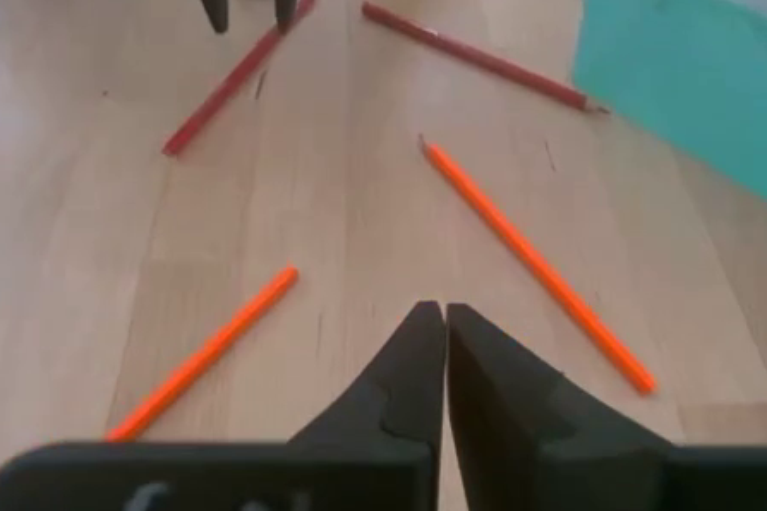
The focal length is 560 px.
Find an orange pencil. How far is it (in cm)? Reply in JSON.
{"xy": [577, 309], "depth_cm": 25.4}
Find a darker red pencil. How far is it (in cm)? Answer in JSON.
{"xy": [261, 52], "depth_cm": 35.1}
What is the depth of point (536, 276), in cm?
26.8
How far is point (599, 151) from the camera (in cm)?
31.8
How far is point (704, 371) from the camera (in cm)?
24.5
